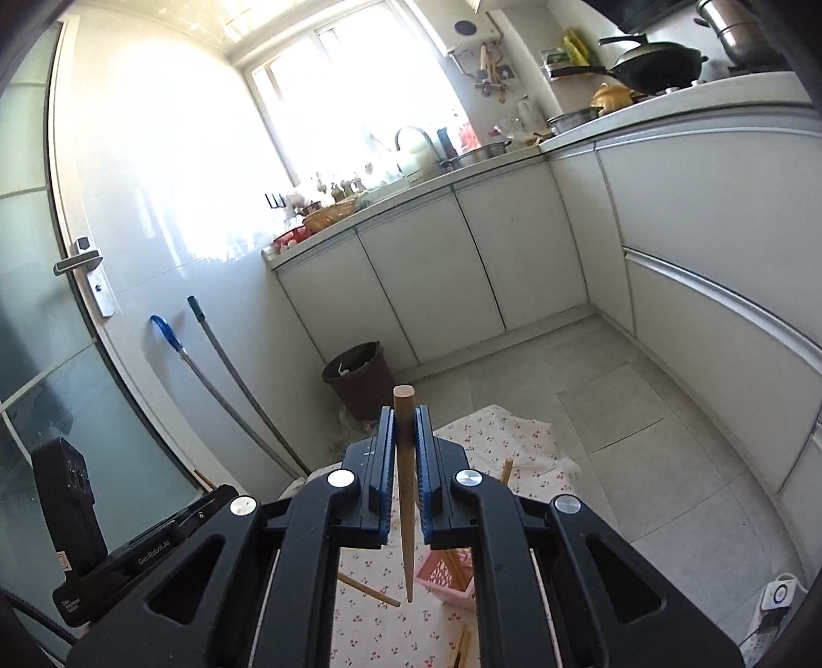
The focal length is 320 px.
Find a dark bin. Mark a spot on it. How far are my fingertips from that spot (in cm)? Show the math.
Where the fingertips would meet: at (408, 427), depth ≈ 12.9 cm
Dark bin: at (358, 374), depth ≈ 109.9 cm
Ahead = object depth − fingertip depth = 109.9 − 12.9 = 97.0 cm
Right of the fingertips ≈ -16.6 cm
Down from the fingertips ≈ 8.4 cm
Straight-line distance = √(ahead² + right² + down²) = √(97.0² + (-16.6)² + 8.4²) = 98.8 cm
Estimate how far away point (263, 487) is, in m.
0.784
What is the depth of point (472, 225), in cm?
112.6
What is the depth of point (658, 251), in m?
0.569
